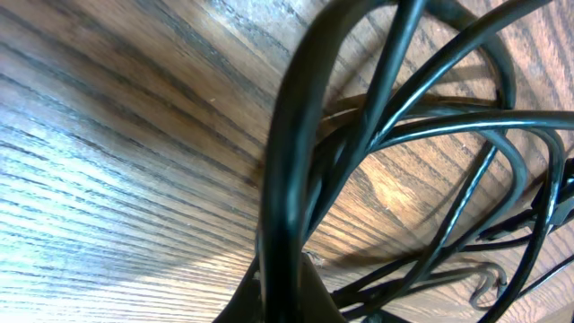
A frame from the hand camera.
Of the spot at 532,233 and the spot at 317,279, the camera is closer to the spot at 317,279.
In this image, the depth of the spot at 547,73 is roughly 4 inches.
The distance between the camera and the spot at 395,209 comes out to 5 inches.
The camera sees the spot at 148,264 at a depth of 4 inches.
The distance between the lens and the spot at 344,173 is 3 inches.
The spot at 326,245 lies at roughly 5 inches from the camera.
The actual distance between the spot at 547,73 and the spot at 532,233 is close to 5 inches.
